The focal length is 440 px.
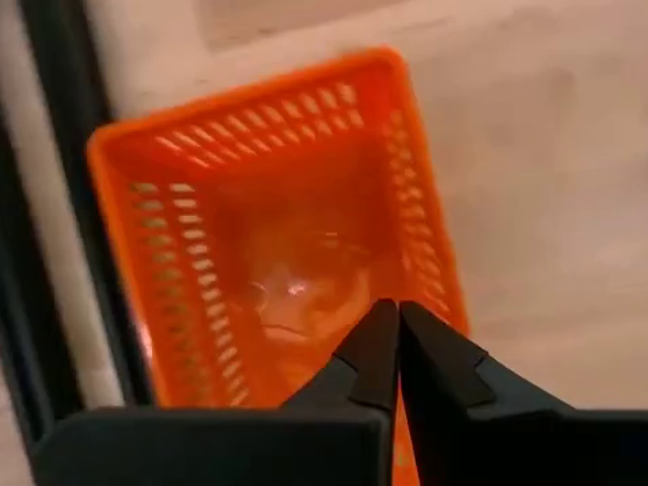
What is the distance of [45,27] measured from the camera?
207 mm

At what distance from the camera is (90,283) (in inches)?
8.76

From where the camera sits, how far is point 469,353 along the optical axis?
73mm

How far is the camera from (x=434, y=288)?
183 millimetres

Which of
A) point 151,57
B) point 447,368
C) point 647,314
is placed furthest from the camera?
point 151,57

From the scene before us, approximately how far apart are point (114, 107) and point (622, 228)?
9.56 inches

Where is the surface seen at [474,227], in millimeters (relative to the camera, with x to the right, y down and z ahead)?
(69, -7, 197)

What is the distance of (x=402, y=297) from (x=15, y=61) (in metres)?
0.211

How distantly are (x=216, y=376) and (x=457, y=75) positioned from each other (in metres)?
0.171

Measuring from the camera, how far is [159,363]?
0.166 m

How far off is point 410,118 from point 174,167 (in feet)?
0.346

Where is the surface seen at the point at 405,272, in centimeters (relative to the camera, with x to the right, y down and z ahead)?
(3.8, 1.3, 20.0)

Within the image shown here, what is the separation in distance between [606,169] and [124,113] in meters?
0.225

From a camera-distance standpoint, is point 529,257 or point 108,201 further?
point 529,257

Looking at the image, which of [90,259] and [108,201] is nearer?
[108,201]

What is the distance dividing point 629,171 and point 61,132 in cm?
25.4

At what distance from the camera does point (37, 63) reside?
0.682 feet

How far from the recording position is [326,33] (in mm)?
200

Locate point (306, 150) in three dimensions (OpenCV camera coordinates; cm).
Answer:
(-0.8, -4.2, 20.1)

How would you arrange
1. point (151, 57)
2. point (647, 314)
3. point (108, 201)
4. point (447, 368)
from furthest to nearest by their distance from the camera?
point (151, 57) > point (647, 314) > point (108, 201) > point (447, 368)

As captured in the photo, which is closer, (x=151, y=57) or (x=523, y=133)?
(x=523, y=133)

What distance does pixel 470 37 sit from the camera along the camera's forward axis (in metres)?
0.191

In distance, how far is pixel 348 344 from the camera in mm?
78
